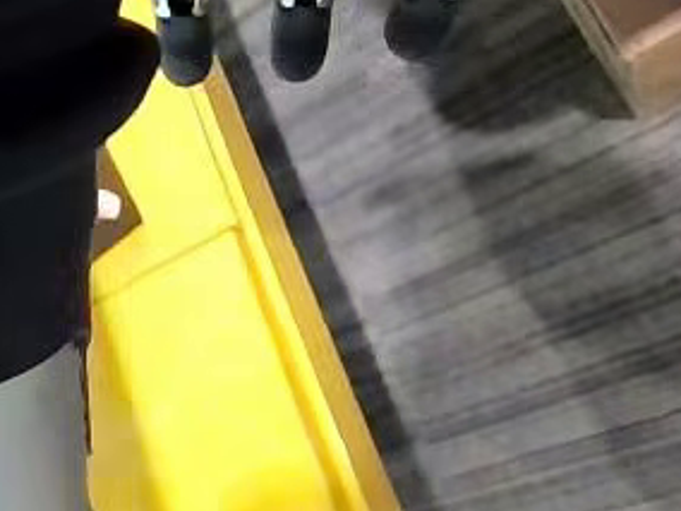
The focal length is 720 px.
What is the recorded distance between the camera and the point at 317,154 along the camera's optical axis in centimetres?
69.6

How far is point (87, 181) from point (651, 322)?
592 millimetres

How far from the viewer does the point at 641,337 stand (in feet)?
1.966

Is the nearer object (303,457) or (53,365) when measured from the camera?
(53,365)

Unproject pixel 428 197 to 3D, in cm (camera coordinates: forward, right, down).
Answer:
(65.7, 7.3, -5.1)

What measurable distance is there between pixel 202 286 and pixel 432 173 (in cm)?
25.8

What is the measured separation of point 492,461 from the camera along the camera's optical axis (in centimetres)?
63.1

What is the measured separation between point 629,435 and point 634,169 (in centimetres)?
19.9

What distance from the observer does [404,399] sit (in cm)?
65.8

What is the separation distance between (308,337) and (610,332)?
0.252m

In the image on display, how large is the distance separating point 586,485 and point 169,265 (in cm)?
36.2

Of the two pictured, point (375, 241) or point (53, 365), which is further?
point (375, 241)

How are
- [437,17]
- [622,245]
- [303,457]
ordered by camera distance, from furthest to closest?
1. [622,245]
2. [303,457]
3. [437,17]

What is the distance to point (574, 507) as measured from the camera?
611mm

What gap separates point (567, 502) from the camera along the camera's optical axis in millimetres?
613

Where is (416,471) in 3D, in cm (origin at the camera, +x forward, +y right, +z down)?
(65.3, 6.1, 18.3)

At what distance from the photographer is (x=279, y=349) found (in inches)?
18.54

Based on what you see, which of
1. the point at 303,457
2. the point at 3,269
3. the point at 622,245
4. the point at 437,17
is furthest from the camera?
the point at 622,245

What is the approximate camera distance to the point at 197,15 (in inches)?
6.38

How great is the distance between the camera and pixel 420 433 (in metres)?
0.652

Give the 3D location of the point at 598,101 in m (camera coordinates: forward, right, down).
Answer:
(0.609, 0.193, -0.120)

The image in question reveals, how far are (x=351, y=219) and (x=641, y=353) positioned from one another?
0.247m

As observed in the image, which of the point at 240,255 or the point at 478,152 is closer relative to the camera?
the point at 240,255
